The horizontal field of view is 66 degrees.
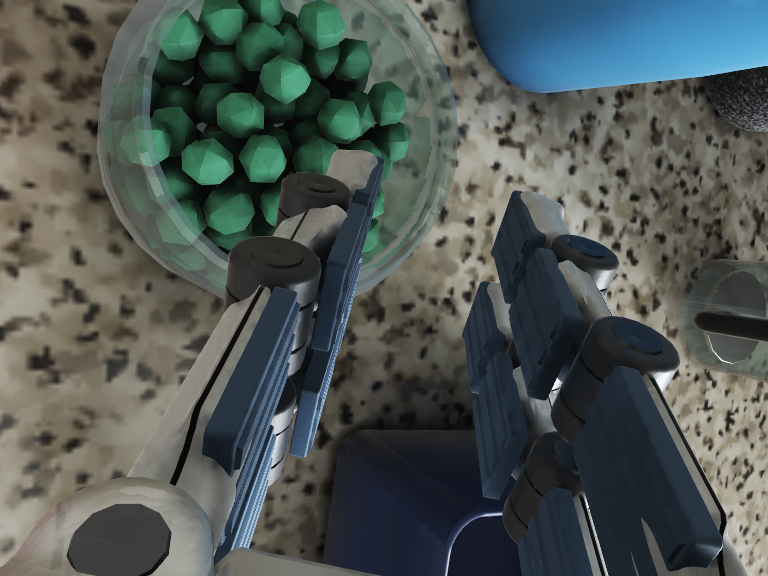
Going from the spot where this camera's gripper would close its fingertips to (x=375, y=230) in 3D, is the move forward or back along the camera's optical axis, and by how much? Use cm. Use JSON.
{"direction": "forward", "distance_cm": 12.6}

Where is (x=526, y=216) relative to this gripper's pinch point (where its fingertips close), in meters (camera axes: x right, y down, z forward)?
(0.023, -0.017, -0.009)

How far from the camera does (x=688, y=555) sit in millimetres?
67

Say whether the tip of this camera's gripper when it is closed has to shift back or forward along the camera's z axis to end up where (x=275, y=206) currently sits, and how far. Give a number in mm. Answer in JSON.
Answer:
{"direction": "forward", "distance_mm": 94}

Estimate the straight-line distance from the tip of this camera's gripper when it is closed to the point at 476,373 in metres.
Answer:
0.026

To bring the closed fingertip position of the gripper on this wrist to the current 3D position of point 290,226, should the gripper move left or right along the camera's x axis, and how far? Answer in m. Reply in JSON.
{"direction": "left", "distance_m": 0.029}

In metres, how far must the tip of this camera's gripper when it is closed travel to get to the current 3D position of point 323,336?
0.047

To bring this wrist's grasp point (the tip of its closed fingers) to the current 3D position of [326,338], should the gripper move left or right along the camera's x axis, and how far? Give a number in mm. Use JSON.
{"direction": "left", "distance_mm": 21}

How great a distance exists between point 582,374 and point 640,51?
23.1 centimetres

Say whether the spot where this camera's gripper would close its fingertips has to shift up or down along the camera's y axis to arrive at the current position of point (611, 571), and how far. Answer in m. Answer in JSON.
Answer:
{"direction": "down", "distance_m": 0.038}

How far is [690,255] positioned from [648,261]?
0.047 meters

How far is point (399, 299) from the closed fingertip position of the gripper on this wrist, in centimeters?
20.4

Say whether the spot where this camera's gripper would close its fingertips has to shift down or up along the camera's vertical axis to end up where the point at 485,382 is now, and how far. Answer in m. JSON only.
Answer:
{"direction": "down", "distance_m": 0.022}

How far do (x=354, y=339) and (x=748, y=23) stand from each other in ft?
0.767

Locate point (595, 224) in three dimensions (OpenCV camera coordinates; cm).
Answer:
(14.8, -4.5, 41.7)

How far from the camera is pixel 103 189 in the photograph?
10.93 inches

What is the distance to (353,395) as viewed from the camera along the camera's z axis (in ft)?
1.132

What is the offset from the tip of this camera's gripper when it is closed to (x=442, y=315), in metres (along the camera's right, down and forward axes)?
(0.026, 0.017, 0.219)

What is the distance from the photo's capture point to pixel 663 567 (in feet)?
0.228

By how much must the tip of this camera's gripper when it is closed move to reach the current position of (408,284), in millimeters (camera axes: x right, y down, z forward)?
(4, -2, 206)
